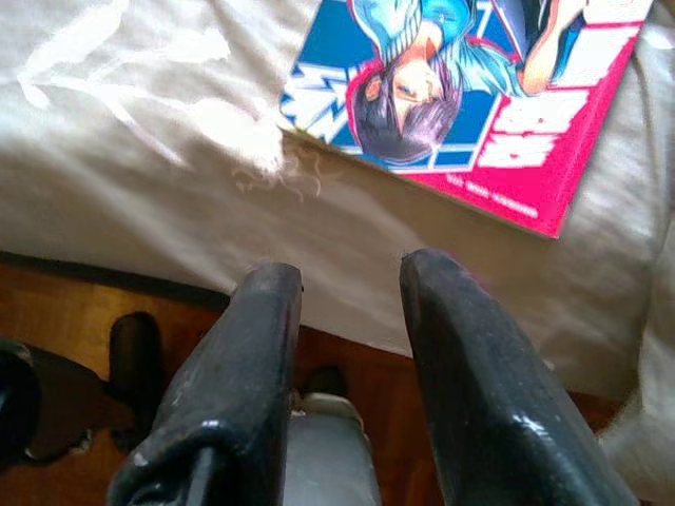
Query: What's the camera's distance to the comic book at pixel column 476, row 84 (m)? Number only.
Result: 0.20
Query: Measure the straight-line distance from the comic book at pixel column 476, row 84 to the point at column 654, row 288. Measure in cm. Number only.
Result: 13
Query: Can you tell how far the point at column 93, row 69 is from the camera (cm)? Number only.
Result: 20
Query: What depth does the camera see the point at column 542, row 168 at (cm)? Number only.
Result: 19
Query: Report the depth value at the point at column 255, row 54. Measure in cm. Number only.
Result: 20
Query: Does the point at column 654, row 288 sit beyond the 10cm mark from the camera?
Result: yes
